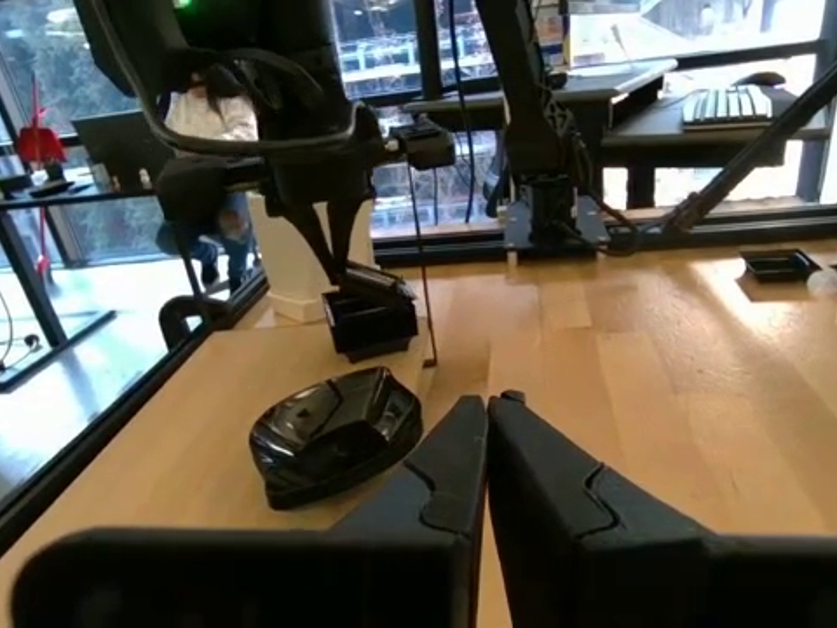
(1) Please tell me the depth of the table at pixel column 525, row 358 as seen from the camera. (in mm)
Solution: around 492 mm
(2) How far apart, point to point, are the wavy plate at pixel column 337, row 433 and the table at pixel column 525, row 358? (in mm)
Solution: around 216 mm
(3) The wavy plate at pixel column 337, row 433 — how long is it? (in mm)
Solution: around 105 mm
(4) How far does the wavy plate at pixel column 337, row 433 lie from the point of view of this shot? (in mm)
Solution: around 327 mm
